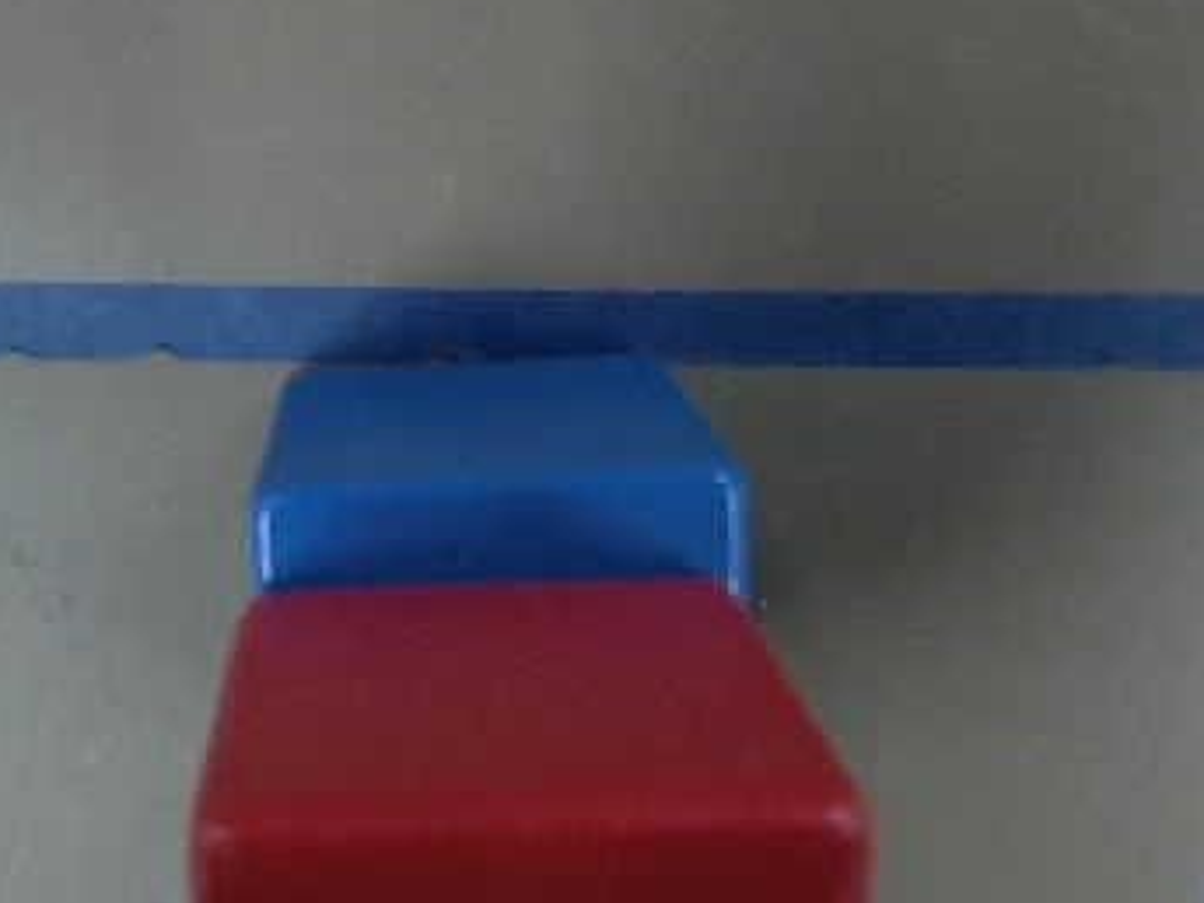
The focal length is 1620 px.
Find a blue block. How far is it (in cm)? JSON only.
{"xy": [572, 463], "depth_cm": 16.4}
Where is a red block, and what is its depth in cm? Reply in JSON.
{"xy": [533, 845], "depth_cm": 12.2}
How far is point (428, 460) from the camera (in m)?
0.17
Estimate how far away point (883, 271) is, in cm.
20.4
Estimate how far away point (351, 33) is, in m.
0.20
